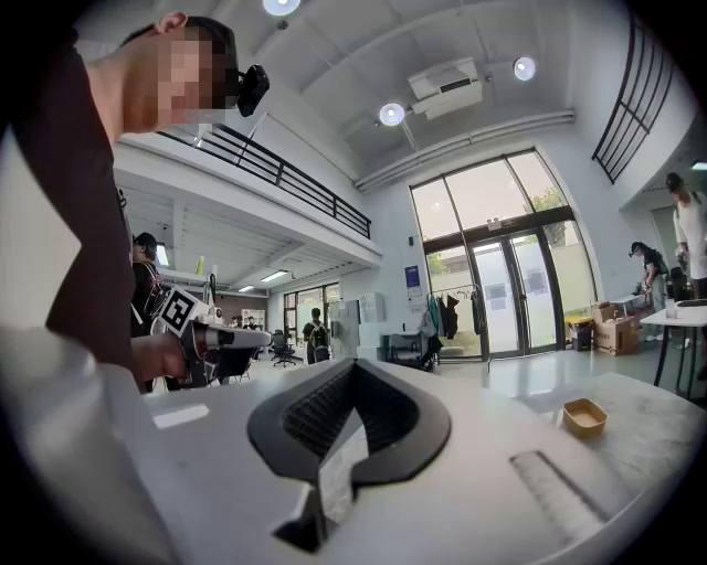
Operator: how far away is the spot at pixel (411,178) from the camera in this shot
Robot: The camera is 148.6 in from the spot at pixel (411,178).
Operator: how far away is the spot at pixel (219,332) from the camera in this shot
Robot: The camera is 7.9 in from the spot at pixel (219,332).
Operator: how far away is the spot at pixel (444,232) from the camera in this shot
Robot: The camera is 135.2 in from the spot at pixel (444,232).
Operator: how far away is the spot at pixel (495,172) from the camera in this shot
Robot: The camera is 110.6 in from the spot at pixel (495,172).
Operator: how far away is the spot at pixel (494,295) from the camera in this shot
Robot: The camera is 106.0 in from the spot at pixel (494,295).
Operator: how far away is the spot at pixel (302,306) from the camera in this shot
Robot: The camera is 199.5 in from the spot at pixel (302,306).
